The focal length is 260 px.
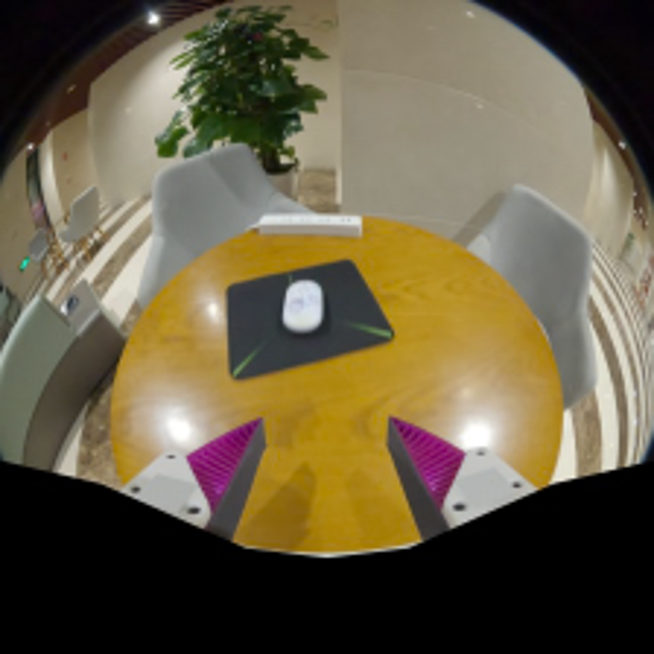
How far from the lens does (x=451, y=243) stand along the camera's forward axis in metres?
0.541

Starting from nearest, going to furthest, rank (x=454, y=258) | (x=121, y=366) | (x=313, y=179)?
(x=121, y=366) < (x=454, y=258) < (x=313, y=179)

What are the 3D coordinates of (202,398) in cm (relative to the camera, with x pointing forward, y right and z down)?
(31.8, -17.5, 10.1)

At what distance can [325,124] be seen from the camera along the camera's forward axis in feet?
8.799

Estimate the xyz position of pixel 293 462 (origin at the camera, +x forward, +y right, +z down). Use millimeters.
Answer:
(270, -40, 161)

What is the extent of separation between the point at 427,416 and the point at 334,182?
3228 millimetres

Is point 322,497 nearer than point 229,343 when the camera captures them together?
Yes

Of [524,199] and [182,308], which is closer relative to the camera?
[182,308]

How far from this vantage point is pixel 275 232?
1.826ft

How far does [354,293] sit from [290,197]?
1.659 meters

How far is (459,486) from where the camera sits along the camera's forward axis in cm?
7.3

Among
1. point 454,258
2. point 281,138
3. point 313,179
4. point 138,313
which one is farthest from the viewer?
point 313,179

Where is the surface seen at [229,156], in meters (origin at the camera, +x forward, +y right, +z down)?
(0.884, -0.436, -0.755)

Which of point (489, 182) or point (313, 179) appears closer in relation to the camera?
point (489, 182)

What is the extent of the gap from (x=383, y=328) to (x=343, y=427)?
164 mm

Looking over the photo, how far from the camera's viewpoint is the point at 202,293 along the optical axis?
0.445 metres

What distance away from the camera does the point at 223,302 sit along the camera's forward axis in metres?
0.430

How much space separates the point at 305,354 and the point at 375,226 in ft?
1.270

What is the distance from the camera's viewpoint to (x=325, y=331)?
1.265ft

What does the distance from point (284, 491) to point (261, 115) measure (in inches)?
63.61

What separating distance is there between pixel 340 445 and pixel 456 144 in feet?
3.437

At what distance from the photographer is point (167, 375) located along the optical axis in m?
0.337

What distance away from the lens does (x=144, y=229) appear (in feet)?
7.679
